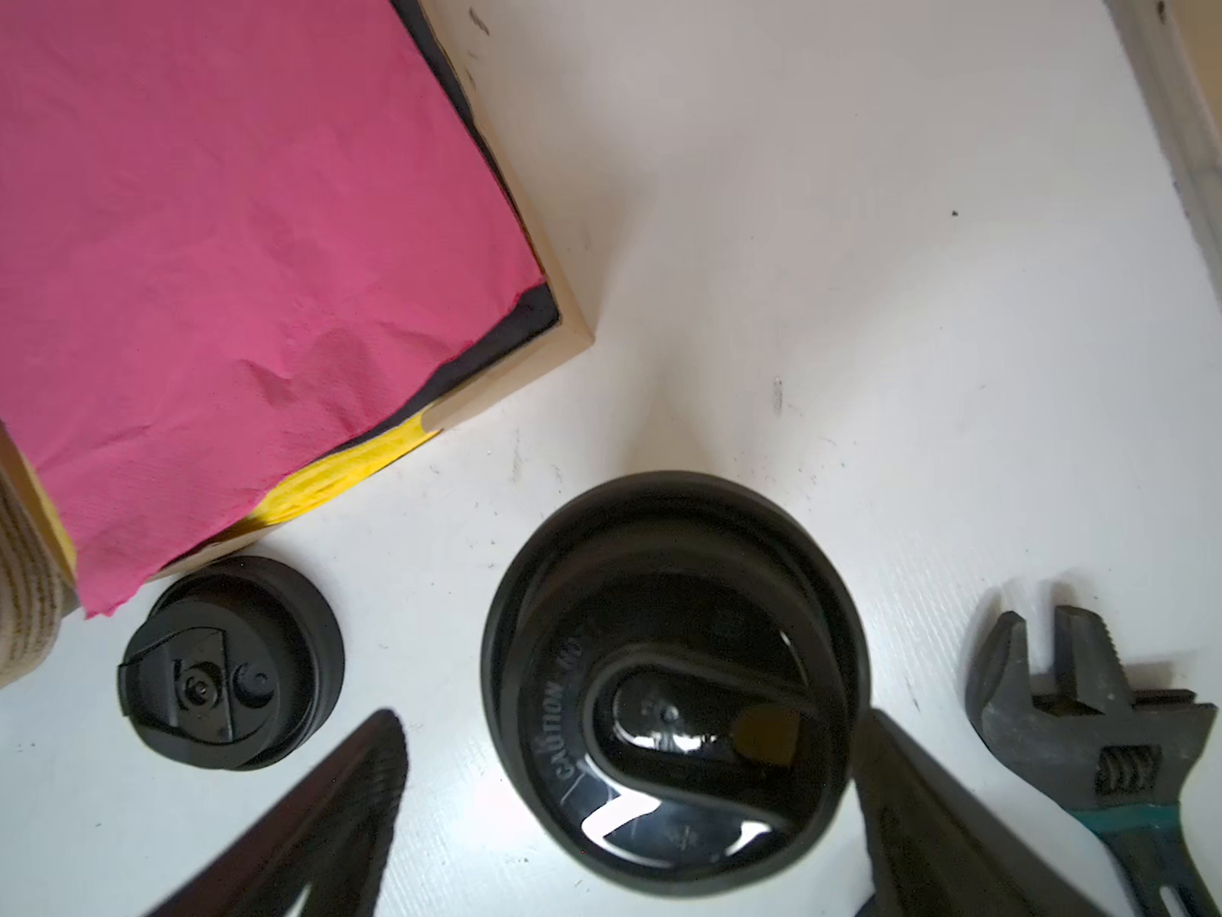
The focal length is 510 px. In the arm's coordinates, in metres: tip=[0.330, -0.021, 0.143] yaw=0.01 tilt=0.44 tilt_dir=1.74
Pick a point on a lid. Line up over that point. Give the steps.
Lid: pixel (674, 682)
Where the gripper would land: (626, 705)
Offset right in the image ≈ 0.010 m
Offset up in the image ≈ 0.005 m
Image right, in the arm's axes = (cos(yaw), sin(yaw)) = (cos(0.01), sin(0.01)) = (1.000, 0.010)
Image up, in the arm's axes = (-sin(yaw), cos(yaw)) = (-0.010, 1.000)
Move = offset right × image right + offset up × image up = 0.010 × (1.000, 0.010) + 0.005 × (-0.010, 1.000) = (0.010, 0.005) m
Goal = tip + move = (0.330, -0.021) + (0.010, 0.005) = (0.340, -0.016) m
Length of the move = √(0.010² + 0.005²) = 0.011 m
Lined up before the move (within 0.02 m)? 0.011 < 0.02, so yes
